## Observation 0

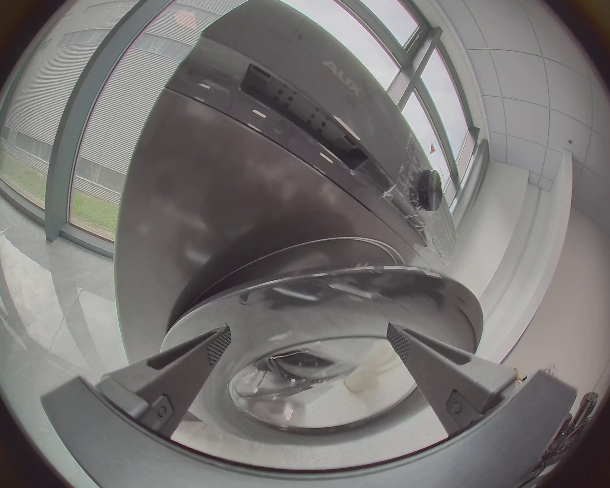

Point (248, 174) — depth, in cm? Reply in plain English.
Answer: In this image, the depth of point (248, 174) is roughly 11.4 centimeters.
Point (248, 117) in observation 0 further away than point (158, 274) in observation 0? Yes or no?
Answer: No
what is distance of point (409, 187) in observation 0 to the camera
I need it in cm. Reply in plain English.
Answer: The camera is separated from point (409, 187) in observation 0 by 17.5 centimeters.
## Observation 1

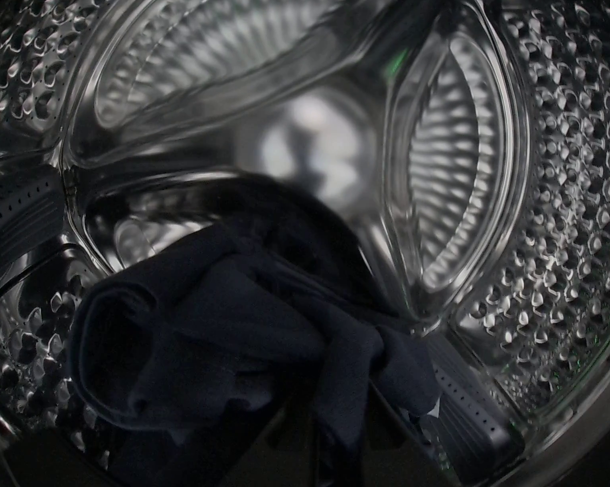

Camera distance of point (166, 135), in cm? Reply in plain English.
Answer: The depth of point (166, 135) is 12.8 centimeters.
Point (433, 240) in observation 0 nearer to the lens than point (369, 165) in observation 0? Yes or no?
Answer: No
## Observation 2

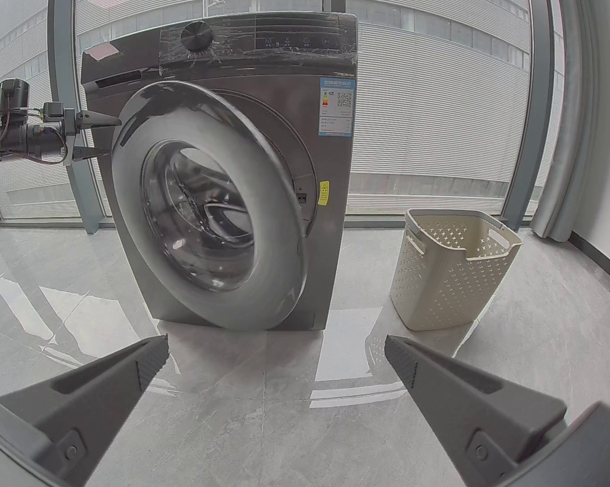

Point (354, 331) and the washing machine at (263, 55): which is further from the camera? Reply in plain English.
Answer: Out of point (354, 331) and the washing machine at (263, 55), the one further from the camera is point (354, 331).
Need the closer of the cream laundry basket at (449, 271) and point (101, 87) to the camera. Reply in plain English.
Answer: Between the cream laundry basket at (449, 271) and point (101, 87), the one that comes first in depth is point (101, 87).
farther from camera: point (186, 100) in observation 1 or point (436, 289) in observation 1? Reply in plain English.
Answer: Of point (186, 100) in observation 1 and point (436, 289) in observation 1, the one with the larger depth is point (436, 289) in observation 1.
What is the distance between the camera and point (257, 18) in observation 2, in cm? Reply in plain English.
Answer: The image puts point (257, 18) in observation 2 at a depth of 29.7 centimeters.
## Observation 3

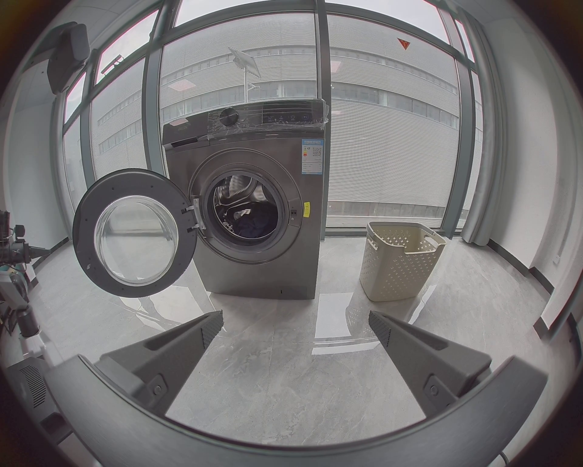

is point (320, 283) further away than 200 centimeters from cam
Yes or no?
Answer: No
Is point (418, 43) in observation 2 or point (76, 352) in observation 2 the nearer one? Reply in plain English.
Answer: Looking at point (418, 43) in observation 2 and point (76, 352) in observation 2, what sits nearer the lens is point (76, 352) in observation 2.
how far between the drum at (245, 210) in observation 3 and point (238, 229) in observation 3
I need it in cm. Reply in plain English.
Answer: The 3D distance between the drum at (245, 210) in observation 3 and point (238, 229) in observation 3 comes to 9.2 centimeters.
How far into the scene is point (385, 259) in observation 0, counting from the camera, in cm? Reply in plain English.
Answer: The estimated depth of point (385, 259) in observation 0 from the camera is 23.9 centimeters.
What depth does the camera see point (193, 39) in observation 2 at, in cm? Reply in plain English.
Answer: The distance between the lens and point (193, 39) in observation 2 is 29.2 centimeters.
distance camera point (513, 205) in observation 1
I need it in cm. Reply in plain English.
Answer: As far as I can tell, point (513, 205) in observation 1 is 18.1 centimeters from the camera.
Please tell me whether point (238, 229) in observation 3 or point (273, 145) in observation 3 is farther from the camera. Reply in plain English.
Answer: Of the pair point (238, 229) in observation 3 and point (273, 145) in observation 3, the one farther out is point (238, 229) in observation 3.
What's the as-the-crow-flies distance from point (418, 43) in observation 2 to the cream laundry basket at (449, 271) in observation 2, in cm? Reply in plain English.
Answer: Point (418, 43) in observation 2 and the cream laundry basket at (449, 271) in observation 2 sit about 114.0 centimeters from each other.
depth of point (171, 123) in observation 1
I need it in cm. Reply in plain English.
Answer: Relative to the camera, point (171, 123) in observation 1 sits at a depth of 12.4 centimeters.
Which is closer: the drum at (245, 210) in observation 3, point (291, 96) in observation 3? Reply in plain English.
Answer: For the drum at (245, 210) in observation 3 versus point (291, 96) in observation 3, closer to the camera is the drum at (245, 210) in observation 3.
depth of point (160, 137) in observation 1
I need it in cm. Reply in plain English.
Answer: The distance between the lens and point (160, 137) in observation 1 is 12.8 centimeters.
